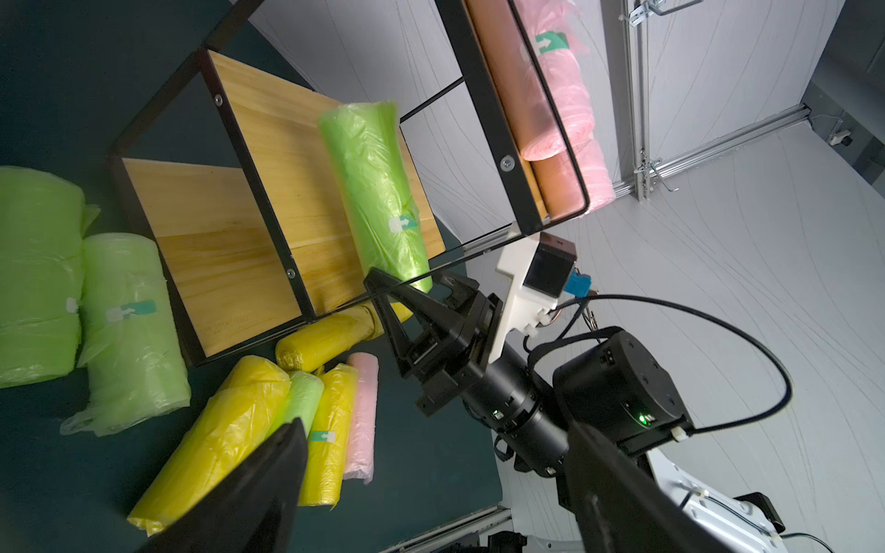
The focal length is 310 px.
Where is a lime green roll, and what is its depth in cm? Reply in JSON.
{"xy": [357, 127], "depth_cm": 25.2}
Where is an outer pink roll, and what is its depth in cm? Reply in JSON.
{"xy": [364, 361], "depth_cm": 45.0}
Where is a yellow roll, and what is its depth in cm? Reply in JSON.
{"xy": [330, 431], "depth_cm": 35.9}
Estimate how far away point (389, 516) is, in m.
0.448
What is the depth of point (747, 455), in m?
0.601
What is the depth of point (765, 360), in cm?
63.8
